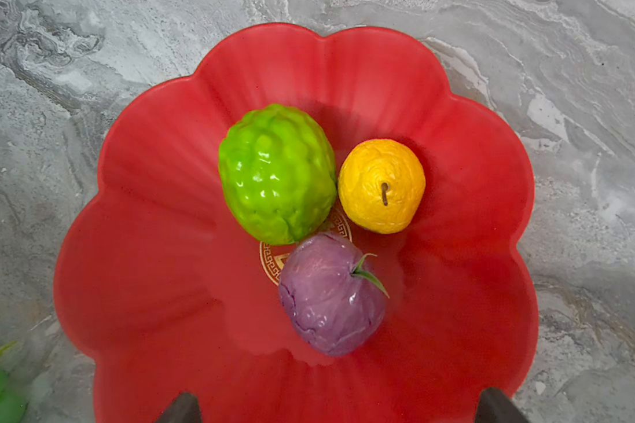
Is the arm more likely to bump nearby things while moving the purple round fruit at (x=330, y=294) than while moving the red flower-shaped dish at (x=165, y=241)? no
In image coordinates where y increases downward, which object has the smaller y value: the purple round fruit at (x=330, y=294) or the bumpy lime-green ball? the bumpy lime-green ball
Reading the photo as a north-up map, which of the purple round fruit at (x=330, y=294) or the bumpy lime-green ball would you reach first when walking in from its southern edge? the purple round fruit
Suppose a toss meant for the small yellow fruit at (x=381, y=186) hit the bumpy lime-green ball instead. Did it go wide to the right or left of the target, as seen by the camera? left
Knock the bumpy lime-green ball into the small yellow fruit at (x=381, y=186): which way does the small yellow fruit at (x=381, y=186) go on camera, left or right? right
